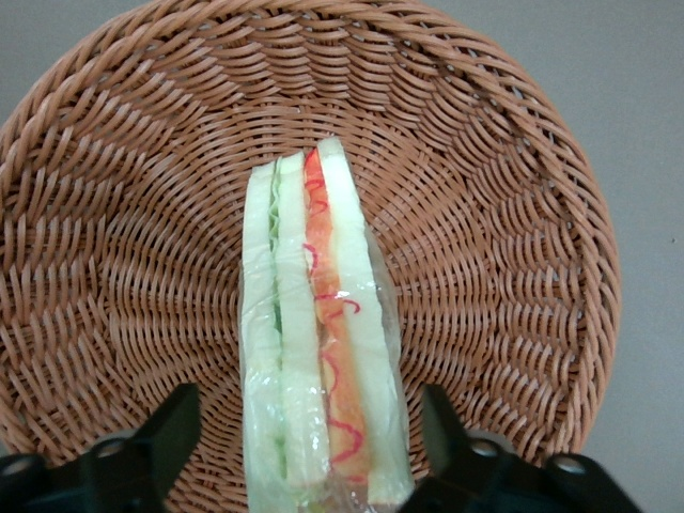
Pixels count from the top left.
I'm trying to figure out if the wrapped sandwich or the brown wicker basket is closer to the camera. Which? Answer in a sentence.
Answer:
Weighing the wrapped sandwich against the brown wicker basket for camera distance, the nearer is the wrapped sandwich.
